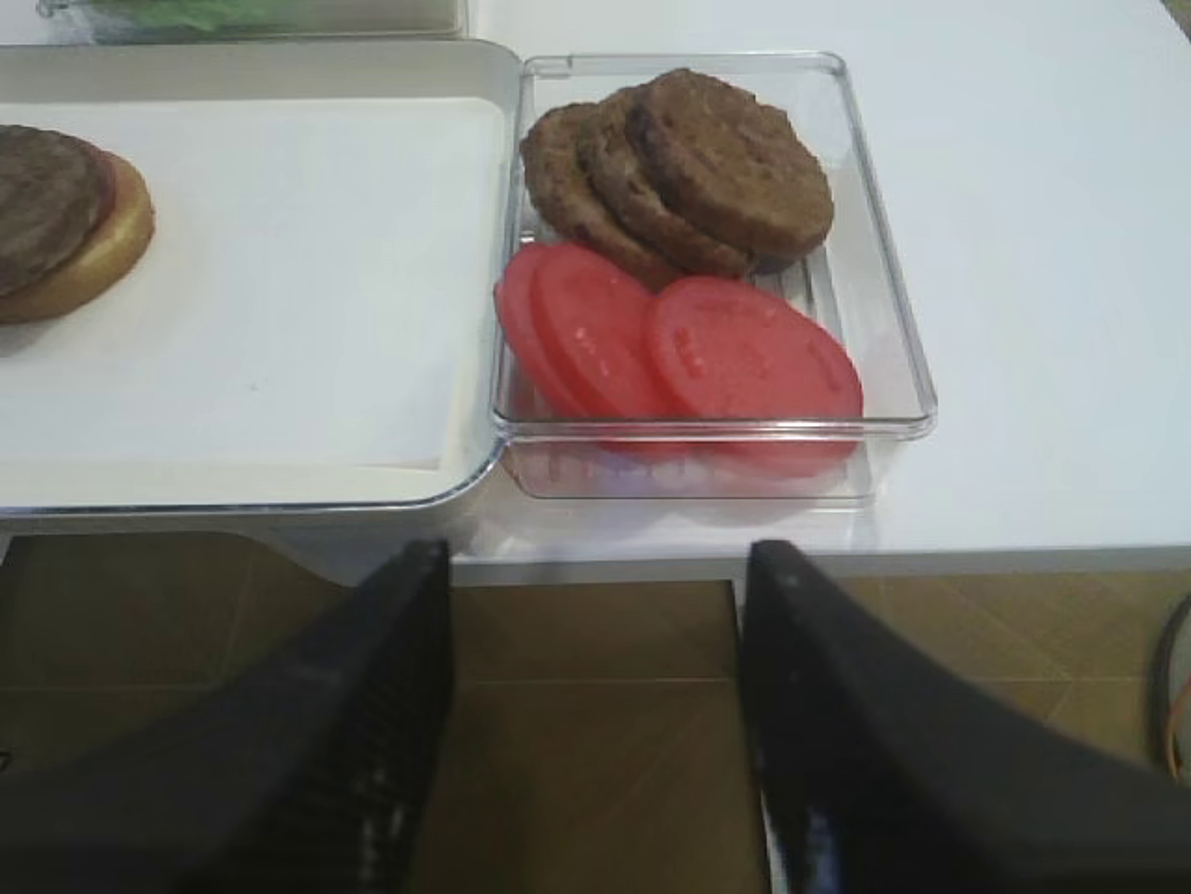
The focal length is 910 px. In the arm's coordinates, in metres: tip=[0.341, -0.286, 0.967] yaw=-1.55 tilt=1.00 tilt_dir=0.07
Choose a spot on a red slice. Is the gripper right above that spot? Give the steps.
Red slice: pixel (514, 306)
Going straight down, the gripper lands at: (634, 839)
Gap right in the picture ≈ -0.032 m
Gap up in the picture ≈ 0.141 m
Picture right, in the arm's axes = (cos(yaw), sin(yaw)) = (cos(-1.55), sin(-1.55)) = (0.021, -1.000)
Picture up, in the arm's axes = (-sin(yaw), cos(yaw)) = (1.000, 0.021)
Move = gap right * picture right + gap up * picture up = -0.032 * (0.021, -1.000) + 0.141 * (1.000, 0.021) = (0.140, 0.035) m
Goal = tip + move = (0.341, -0.286) + (0.140, 0.035) = (0.481, -0.251) m
Length of the move = sqrt(0.140^2 + 0.035^2) = 0.144 m
Lined up (within 0.02 m)? 0.144 >= 0.02, so no
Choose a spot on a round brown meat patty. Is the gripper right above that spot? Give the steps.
Round brown meat patty: pixel (726, 159)
Going straight down, the gripper lands at: (634, 839)
Gap right in the picture ≈ 0.041 m
Gap up in the picture ≈ 0.227 m
Picture right, in the arm's axes = (cos(yaw), sin(yaw)) = (cos(-1.55), sin(-1.55)) = (0.021, -1.000)
Picture up, in the arm's axes = (-sin(yaw), cos(yaw)) = (1.000, 0.021)
Move = gap right * picture right + gap up * picture up = 0.041 * (0.021, -1.000) + 0.227 * (1.000, 0.021) = (0.228, -0.036) m
Goal = tip + move = (0.341, -0.286) + (0.228, -0.036) = (0.569, -0.322) m
Length of the move = sqrt(0.228^2 + (-0.036)^2) = 0.231 m
Lined up (within 0.02 m)? 0.231 >= 0.02, so no
